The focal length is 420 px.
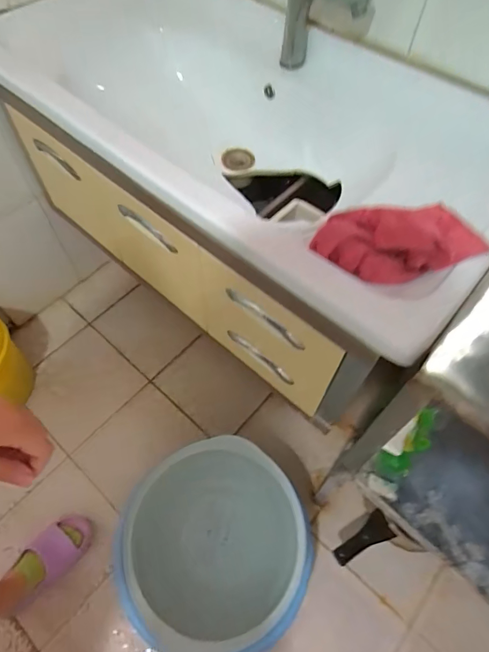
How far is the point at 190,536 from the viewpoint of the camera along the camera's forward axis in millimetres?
975

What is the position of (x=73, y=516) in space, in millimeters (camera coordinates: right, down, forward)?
(-417, 462, 1042)

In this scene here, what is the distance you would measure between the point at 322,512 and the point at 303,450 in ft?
0.516

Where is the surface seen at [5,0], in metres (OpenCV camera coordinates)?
(-0.462, -0.631, 0.777)

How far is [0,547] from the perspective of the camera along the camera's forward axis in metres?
1.017

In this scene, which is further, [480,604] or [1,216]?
[1,216]

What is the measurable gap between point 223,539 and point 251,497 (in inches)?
4.16

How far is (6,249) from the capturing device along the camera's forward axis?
122.9 centimetres

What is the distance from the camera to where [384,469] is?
76.5cm

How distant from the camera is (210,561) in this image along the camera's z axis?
0.925 metres

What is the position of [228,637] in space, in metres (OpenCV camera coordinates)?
(-0.030, 0.571, 0.799)

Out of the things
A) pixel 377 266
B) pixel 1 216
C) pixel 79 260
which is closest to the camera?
pixel 377 266

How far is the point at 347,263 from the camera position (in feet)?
1.690

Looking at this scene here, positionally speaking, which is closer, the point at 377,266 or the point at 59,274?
the point at 377,266

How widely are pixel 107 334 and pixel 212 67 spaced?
815 mm

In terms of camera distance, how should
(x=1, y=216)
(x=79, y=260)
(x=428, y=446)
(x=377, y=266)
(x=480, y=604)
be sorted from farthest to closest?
(x=79, y=260) → (x=1, y=216) → (x=480, y=604) → (x=428, y=446) → (x=377, y=266)

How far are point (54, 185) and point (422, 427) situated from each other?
1.042m

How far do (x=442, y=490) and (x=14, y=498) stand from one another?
3.271ft

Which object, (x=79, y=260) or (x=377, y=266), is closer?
(x=377, y=266)

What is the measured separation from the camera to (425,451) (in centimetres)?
78.2

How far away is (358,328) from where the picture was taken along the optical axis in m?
0.487

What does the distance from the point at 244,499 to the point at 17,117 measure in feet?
3.154

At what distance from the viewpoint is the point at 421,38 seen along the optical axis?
0.685m
